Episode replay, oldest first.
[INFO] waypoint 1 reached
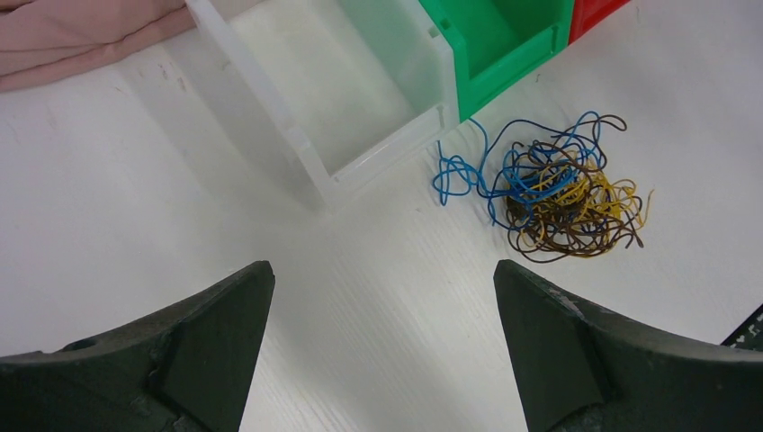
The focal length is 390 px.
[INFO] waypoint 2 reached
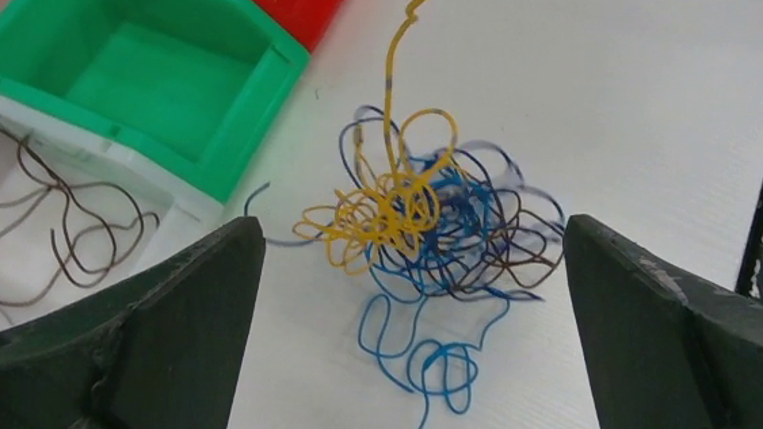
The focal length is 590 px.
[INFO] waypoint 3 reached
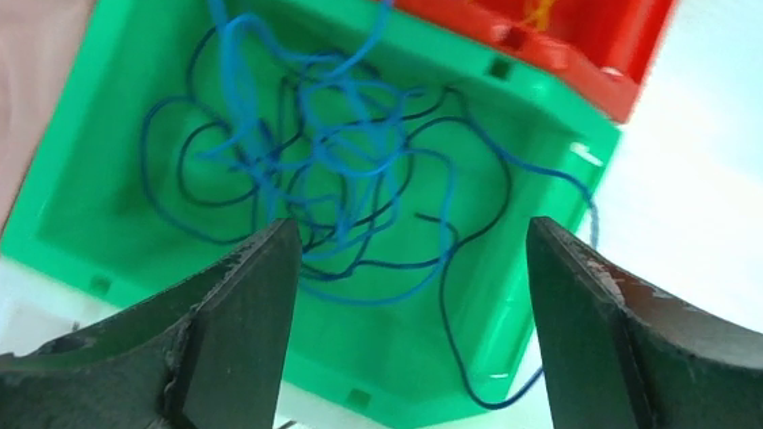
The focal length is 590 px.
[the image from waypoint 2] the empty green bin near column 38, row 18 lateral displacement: Left 25.3 centimeters.
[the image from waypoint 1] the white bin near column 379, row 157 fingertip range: 13.8 centimeters.
